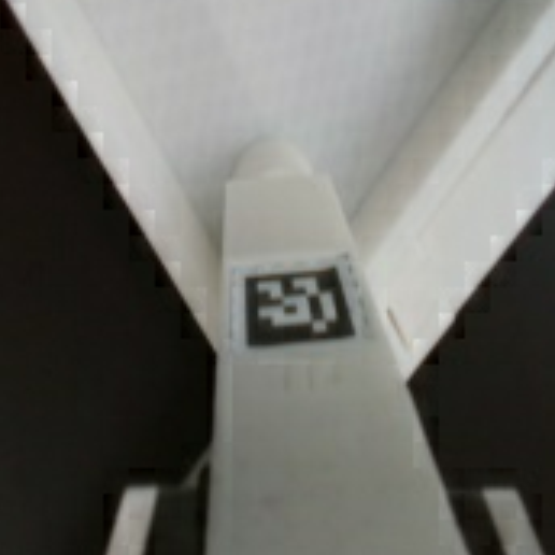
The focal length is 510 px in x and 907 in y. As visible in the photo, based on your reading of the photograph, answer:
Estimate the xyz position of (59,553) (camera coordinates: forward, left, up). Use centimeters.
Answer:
(20.4, 8.5, -6.1)

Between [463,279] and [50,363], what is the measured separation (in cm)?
14.5

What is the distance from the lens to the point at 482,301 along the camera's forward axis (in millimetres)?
197

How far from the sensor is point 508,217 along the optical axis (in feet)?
0.522

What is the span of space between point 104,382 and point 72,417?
0.015 metres

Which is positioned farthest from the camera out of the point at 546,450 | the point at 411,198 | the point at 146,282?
the point at 546,450

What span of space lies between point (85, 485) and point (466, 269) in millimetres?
147

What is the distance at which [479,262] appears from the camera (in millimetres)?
161

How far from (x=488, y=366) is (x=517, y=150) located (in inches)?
2.52

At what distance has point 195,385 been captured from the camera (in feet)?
0.638

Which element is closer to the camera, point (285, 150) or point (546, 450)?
point (285, 150)

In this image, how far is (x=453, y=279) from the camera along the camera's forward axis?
0.162 metres

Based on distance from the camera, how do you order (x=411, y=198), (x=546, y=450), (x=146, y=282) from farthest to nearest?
(x=546, y=450)
(x=146, y=282)
(x=411, y=198)

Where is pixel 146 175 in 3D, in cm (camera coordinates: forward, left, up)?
(15.9, 4.1, 1.8)

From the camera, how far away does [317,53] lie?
17.1cm

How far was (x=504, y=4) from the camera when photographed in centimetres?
16.6

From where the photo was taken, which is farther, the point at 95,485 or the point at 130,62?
the point at 95,485

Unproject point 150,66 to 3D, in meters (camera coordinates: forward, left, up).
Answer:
(0.168, 0.042, 0.039)

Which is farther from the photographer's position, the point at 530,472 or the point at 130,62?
the point at 530,472

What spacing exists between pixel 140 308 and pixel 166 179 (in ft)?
0.106

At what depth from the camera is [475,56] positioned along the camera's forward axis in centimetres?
16.6

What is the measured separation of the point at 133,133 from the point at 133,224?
0.078 feet

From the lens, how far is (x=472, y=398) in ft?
0.673
